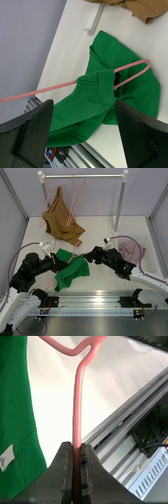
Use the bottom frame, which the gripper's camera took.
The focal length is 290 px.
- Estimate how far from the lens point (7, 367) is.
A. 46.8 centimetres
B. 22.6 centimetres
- B. 22.6 centimetres
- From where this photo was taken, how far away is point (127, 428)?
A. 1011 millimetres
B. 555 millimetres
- B. 555 millimetres
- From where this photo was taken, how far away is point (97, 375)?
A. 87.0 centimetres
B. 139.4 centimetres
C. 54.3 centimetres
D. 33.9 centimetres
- C. 54.3 centimetres
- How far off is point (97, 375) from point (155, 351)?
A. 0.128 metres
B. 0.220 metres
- B. 0.220 metres
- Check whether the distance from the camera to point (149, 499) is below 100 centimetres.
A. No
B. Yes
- B. Yes
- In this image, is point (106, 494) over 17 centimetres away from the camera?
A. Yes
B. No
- B. No
